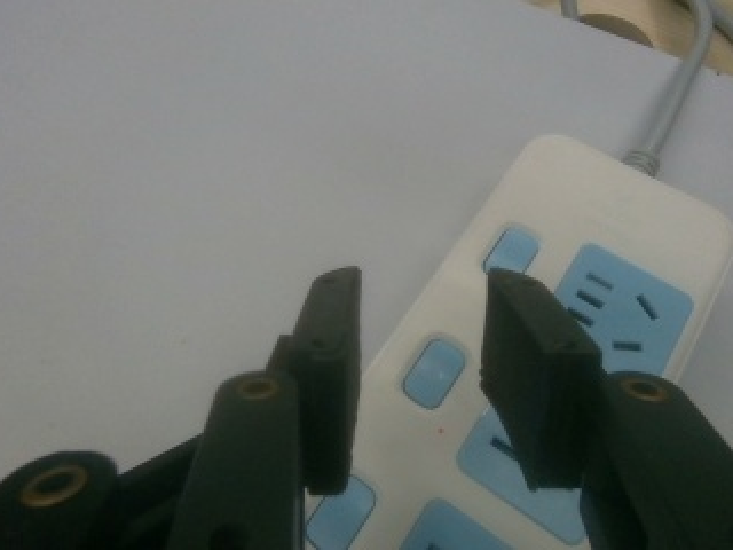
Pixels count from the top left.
What's the small blue button @ (x=438, y=365)'s width? -> 0.4in.
Where along the depth axis is the small blue button @ (x=438, y=365), counting from the camera? -> 5.2in.
What is the distance between the camera and the power strip? -> 5.9in.
What's the end-to-end length of the small blue button @ (x=438, y=365)? -> 0.7in.
